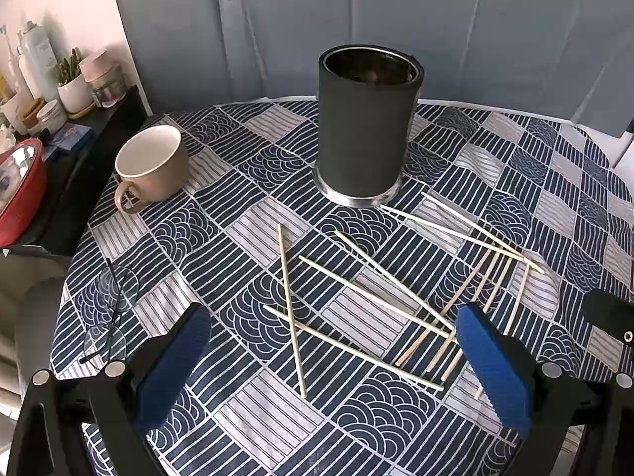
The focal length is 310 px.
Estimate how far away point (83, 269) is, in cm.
29.7
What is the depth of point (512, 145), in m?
0.466
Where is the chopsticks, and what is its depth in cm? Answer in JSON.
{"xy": [373, 293], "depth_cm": 30.5}
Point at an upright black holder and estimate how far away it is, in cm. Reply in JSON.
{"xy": [365, 130], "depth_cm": 28.9}
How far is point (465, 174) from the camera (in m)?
0.413
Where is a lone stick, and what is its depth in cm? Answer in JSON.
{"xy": [290, 308], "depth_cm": 28.5}
